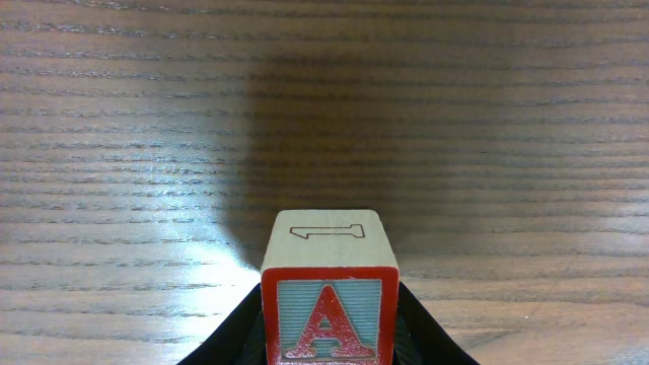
I need the actual distance from the cube at pixel x=330, y=304 to point x=467, y=241, not the on-screen one. In inches, please. Answer in a sentence. -> The estimated distance from point x=467, y=241 to the cube at pixel x=330, y=304 is 2.2 inches.
From where this photo was taken, how far away is the cube at pixel x=330, y=304, in inches? Answer in a sentence. -> In camera coordinates, the cube at pixel x=330, y=304 has a depth of 2.9 inches.
Depth-wise, which is further back, point x=496, y=212 or point x=67, y=94? Answer in a sentence. -> Measured from the camera, the farther of point x=496, y=212 and point x=67, y=94 is point x=496, y=212.
Estimate how far from the lens point x=518, y=137 is. In inches, please. Tell me briefly. -> The camera sees point x=518, y=137 at a depth of 3.7 inches.
Depth reading at point x=347, y=129, in inches? Answer in a sentence. -> From where the picture was taken, point x=347, y=129 is about 3.5 inches away.
What's the z-distance of point x=467, y=241 from the camera, in inches? Tell me briefly. -> The camera depth at point x=467, y=241 is 4.1 inches.
Can you estimate how far point x=67, y=94 is from point x=496, y=212, in inches? Tell me briefly. -> The 3D distance between point x=496, y=212 and point x=67, y=94 comes to 4.9 inches.
